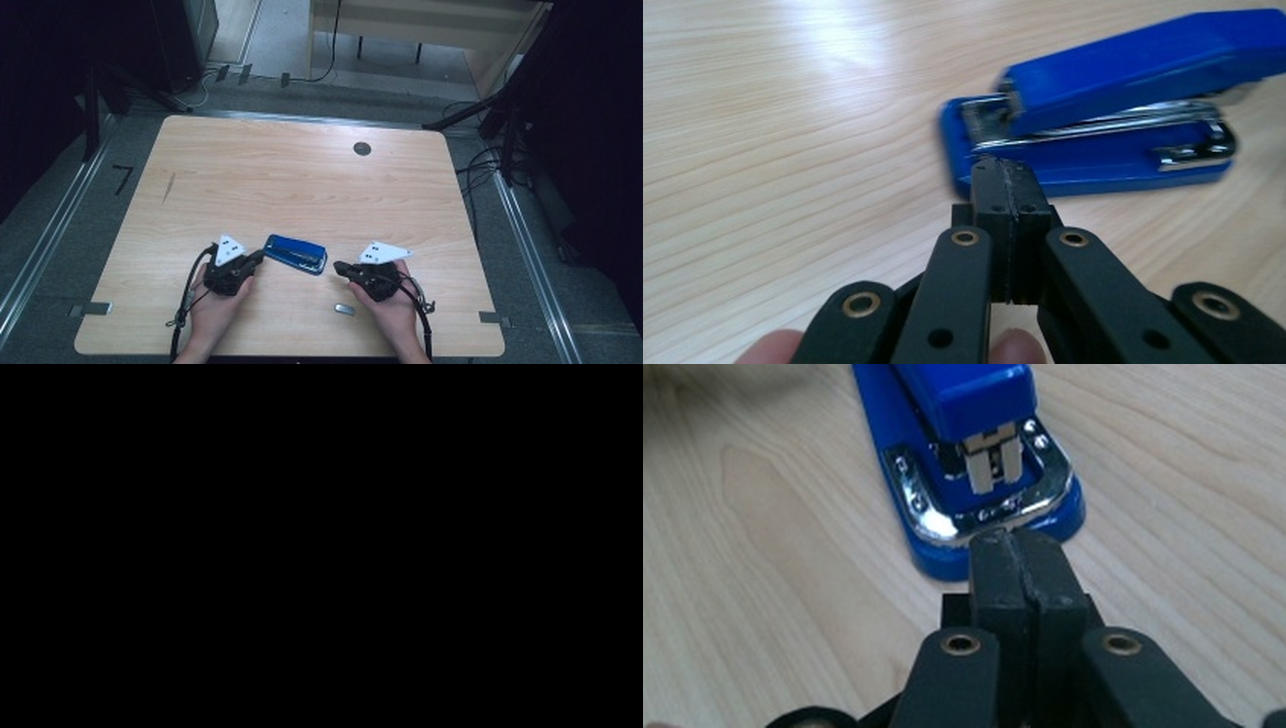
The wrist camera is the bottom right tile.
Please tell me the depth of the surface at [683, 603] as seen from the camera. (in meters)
0.16 meters
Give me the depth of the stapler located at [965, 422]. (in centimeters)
12 centimeters
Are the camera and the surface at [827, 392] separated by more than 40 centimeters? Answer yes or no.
no
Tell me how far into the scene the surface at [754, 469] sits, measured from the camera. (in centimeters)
19 centimeters
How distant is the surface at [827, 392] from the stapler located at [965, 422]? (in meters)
0.11 meters
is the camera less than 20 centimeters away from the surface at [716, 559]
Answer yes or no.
yes
